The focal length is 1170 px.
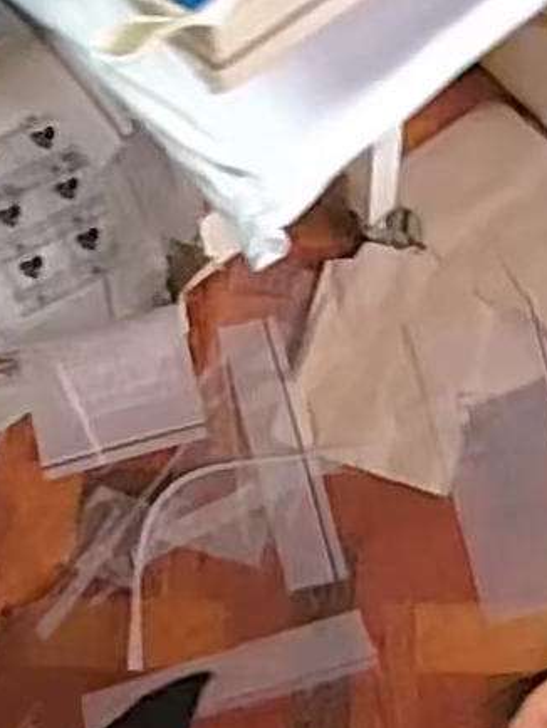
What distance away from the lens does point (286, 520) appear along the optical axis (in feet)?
4.612

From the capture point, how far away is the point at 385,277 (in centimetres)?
148.2

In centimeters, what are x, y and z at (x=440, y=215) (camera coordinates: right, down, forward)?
(21.6, -19.1, 149.1)

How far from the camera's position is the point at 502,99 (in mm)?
1538

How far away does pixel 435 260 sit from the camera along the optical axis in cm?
146.9

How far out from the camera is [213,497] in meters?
1.417

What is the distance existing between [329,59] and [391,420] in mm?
917

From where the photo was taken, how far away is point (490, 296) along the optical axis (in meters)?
1.462

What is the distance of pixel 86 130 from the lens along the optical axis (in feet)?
2.421

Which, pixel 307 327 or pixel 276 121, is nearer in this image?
pixel 276 121

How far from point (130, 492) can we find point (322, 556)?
23.7 cm

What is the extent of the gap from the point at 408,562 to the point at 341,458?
14.2 cm

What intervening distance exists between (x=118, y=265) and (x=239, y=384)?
34.2 cm

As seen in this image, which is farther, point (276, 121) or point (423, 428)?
point (423, 428)

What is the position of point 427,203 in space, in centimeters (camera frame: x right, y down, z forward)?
(20.0, -20.7, 150.1)

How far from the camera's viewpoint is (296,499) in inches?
55.69

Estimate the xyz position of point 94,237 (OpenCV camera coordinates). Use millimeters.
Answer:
(-175, -126, 1167)

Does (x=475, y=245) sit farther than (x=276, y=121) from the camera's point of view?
Yes

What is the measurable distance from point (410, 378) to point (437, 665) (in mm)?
328

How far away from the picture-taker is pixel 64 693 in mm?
1380

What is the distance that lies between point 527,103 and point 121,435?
0.752 m
